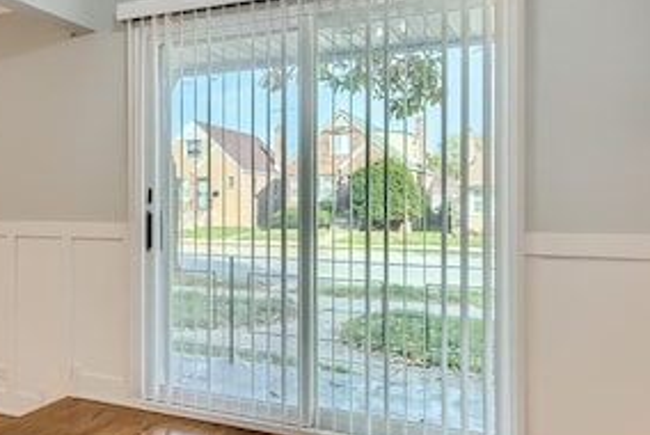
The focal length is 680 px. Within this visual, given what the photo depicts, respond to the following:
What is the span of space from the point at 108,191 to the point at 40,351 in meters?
1.04

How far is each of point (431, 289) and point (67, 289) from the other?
199 centimetres

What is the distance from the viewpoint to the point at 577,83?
114 inches

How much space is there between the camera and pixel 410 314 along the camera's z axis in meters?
3.06

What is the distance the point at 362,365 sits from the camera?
10.4 ft

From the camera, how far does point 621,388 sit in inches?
114

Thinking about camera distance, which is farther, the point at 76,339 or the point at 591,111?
the point at 76,339

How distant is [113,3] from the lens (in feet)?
11.5

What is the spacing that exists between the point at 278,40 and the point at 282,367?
1558 mm

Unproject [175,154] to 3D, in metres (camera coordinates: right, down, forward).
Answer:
(-0.78, -0.33, 3.43)

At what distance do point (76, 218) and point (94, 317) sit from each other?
1.85 feet

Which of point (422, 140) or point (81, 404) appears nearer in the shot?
point (422, 140)

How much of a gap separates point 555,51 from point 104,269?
2413mm

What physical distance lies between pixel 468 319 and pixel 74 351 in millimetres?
2117

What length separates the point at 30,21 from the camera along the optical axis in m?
3.68

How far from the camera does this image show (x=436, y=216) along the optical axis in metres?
3.01

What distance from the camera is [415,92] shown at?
301 cm

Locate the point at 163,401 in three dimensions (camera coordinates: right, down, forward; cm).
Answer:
(-85, 96, 350)

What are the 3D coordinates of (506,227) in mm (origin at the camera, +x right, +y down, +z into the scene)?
(701, 35, 2949)

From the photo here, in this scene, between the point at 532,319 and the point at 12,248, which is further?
the point at 12,248

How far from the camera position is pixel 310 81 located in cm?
317
